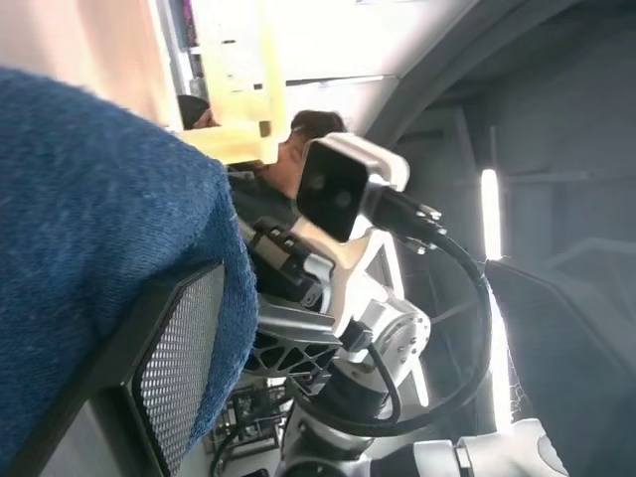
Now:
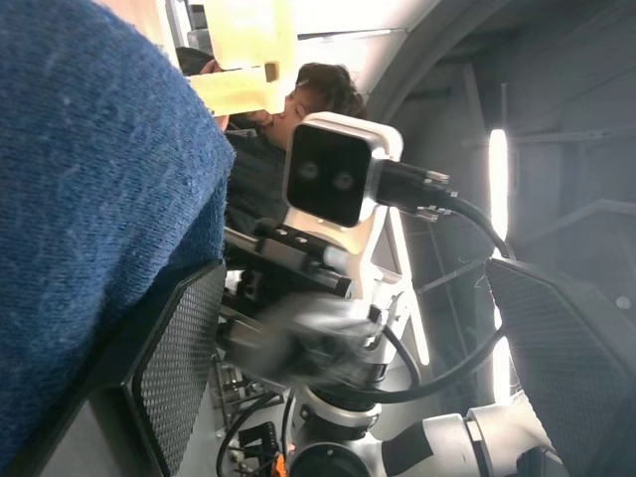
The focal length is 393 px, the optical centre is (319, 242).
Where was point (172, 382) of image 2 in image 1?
on the gripper
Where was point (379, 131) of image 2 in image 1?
moved
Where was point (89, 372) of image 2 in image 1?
on the gripper
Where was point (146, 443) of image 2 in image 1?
on the gripper
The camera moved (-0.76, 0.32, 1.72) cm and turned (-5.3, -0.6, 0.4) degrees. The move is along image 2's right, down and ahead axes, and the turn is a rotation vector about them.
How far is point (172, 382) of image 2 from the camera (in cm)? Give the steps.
In image 1: it moves with the camera, so can't triangulate
Depth: about 6.9 cm
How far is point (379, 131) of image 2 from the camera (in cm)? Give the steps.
In image 1: it moved, so can't triangulate
Depth: about 16.0 cm
